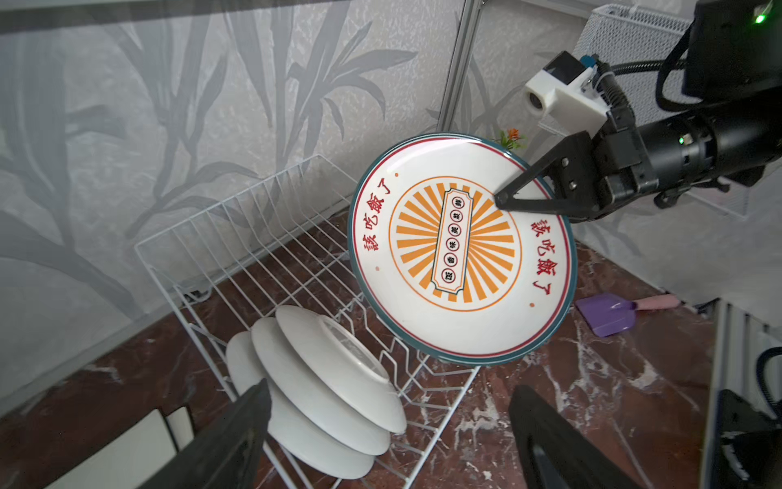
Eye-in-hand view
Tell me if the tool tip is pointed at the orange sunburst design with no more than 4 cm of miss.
No.
